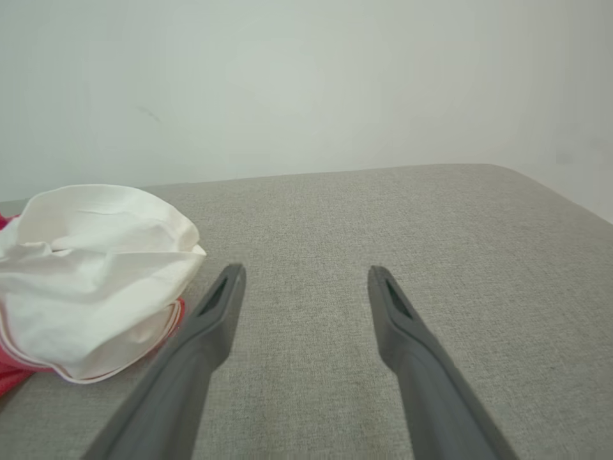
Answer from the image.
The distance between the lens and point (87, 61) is 52.3 cm.
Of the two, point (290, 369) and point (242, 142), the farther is point (242, 142).
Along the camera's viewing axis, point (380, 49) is 53.8 cm out.
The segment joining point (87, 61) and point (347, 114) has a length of 46.1 cm.
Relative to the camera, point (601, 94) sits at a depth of 60.2 cm.
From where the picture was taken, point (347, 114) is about 59.1 cm away.
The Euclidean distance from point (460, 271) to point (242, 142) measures 48.4 cm.
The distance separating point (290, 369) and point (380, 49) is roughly 54.9 cm.
